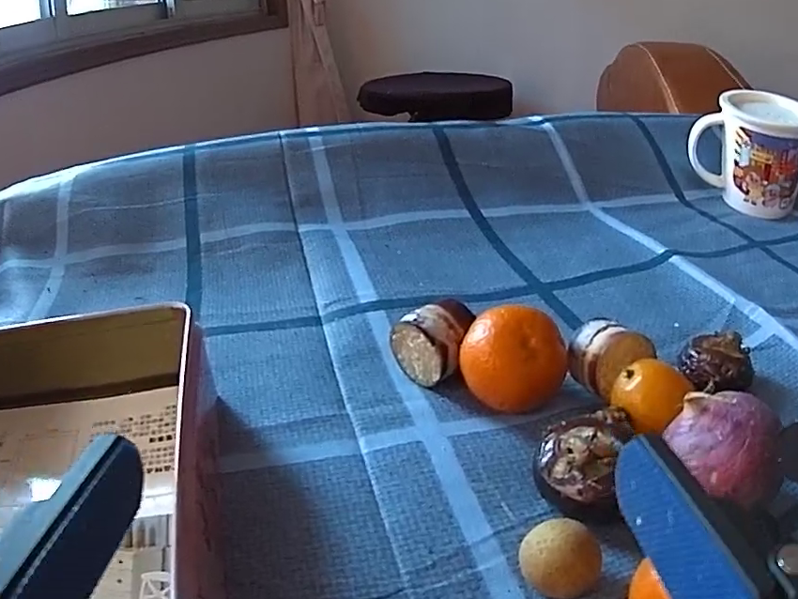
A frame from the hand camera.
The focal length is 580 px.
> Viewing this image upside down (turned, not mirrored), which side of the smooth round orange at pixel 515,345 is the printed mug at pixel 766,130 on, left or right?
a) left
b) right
a
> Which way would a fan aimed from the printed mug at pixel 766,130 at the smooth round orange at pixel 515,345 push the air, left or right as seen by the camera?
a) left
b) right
a
